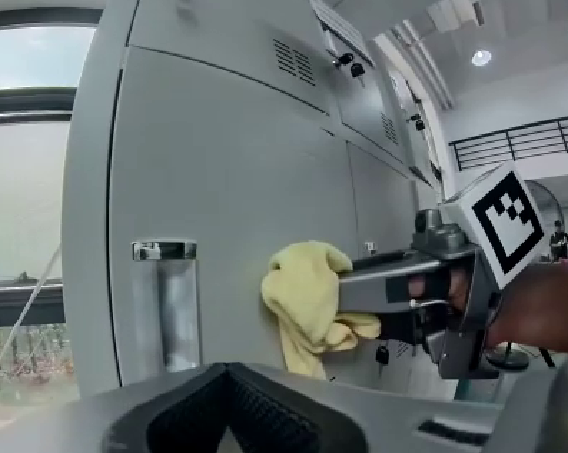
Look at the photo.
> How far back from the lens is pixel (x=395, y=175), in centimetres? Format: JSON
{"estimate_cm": 44}
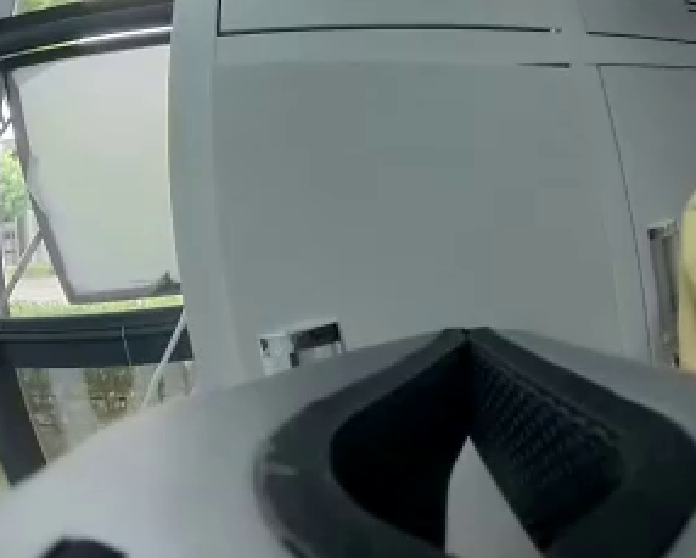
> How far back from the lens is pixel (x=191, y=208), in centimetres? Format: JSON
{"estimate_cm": 22}
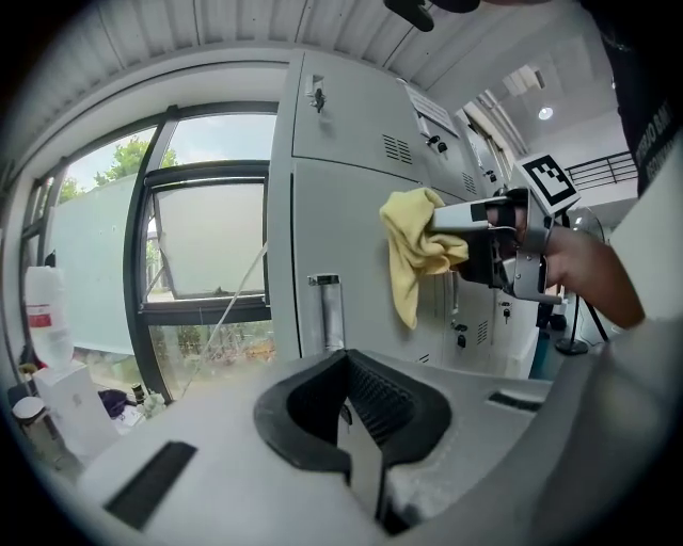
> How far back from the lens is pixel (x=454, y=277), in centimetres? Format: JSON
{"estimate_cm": 32}
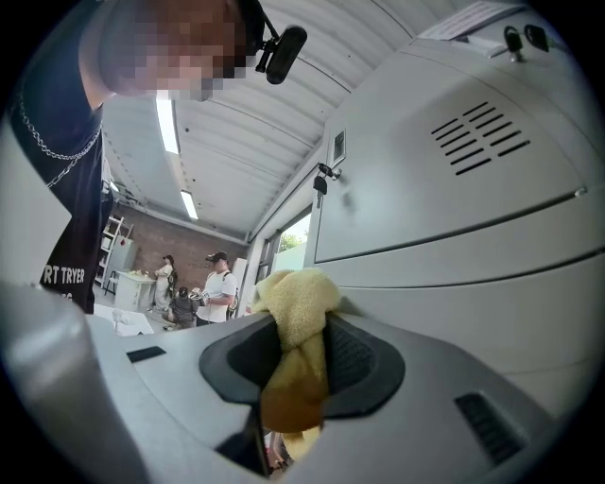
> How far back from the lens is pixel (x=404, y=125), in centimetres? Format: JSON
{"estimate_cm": 12}
